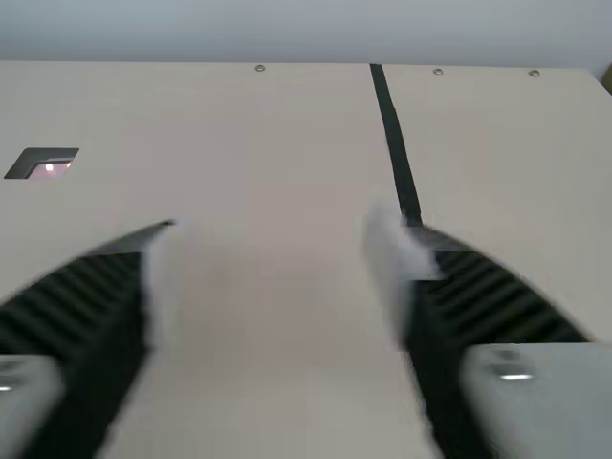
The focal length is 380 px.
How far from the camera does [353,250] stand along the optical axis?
1.106 feet

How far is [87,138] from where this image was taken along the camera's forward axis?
0.425 metres

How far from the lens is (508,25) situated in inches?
21.54

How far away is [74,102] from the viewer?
466mm

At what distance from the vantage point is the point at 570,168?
1.342 ft

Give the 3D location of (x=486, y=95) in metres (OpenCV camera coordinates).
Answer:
(0.240, -0.179, 0.498)

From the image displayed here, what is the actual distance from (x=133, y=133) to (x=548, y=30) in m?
0.602

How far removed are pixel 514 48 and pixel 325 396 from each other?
1.931 feet

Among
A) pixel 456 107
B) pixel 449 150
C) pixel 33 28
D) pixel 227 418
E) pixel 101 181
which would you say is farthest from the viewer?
pixel 33 28

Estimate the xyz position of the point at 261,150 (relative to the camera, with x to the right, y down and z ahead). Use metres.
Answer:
(-0.050, -0.087, 0.418)

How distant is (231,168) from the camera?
39.9 cm

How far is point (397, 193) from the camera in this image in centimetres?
38.2

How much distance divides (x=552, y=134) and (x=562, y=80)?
5.57 inches

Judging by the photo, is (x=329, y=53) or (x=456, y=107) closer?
(x=456, y=107)

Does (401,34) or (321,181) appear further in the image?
(401,34)

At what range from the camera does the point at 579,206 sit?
0.374 m

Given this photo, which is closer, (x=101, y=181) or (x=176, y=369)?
(x=176, y=369)

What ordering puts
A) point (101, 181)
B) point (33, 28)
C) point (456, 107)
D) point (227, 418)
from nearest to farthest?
1. point (227, 418)
2. point (101, 181)
3. point (456, 107)
4. point (33, 28)

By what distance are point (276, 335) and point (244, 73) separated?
0.380 metres

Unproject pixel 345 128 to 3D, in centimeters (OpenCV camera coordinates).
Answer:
(4.6, -11.9, 44.5)

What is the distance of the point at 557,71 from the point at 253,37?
451mm

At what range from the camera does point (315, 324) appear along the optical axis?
0.292m
